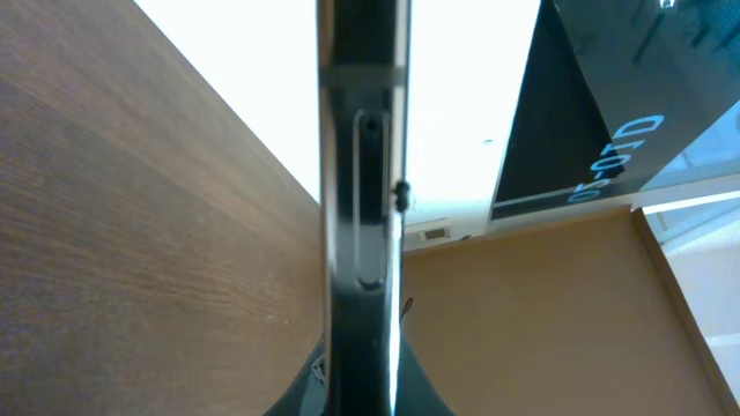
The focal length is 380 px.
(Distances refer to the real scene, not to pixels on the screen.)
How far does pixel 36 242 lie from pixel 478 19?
421mm

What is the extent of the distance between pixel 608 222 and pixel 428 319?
55.8cm

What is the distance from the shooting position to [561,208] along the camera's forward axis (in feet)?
3.514

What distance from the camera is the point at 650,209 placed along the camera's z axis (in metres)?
1.020

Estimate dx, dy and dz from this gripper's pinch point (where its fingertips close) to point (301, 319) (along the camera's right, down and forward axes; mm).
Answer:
(-101, 129, 456)

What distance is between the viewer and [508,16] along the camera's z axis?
1.333 ft

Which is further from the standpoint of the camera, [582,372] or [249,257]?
[582,372]

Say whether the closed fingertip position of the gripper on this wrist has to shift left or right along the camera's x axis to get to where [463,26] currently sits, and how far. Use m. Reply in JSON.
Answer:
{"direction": "right", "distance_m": 0.101}

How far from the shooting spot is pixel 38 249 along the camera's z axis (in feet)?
0.678

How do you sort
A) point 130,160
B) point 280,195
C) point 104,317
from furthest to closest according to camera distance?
1. point 280,195
2. point 130,160
3. point 104,317

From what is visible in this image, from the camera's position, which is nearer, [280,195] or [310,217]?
[280,195]

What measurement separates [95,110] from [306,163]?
360 mm

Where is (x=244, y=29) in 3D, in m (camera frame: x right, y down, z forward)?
(-0.123, -0.175, 0.364)

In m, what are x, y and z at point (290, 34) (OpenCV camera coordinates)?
(-0.081, -0.176, 0.378)

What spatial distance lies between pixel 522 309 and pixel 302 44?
87.4cm

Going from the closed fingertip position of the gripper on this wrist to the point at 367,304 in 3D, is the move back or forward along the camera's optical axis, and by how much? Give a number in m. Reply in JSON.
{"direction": "back", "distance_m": 0.035}

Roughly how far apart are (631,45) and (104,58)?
2.109ft

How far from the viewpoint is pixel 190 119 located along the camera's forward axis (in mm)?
376

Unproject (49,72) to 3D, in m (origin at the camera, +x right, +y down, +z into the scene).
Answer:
(-0.203, -0.086, 0.235)

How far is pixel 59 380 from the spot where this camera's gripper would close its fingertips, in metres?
0.210

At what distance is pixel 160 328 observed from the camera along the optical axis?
0.281m

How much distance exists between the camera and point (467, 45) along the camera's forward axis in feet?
1.419

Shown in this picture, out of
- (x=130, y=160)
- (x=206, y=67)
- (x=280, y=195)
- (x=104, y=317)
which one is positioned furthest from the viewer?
(x=280, y=195)

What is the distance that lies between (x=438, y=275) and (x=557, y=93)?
609 mm

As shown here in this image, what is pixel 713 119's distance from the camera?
0.750 meters

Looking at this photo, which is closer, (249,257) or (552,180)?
(249,257)

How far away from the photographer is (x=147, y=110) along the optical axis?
318mm
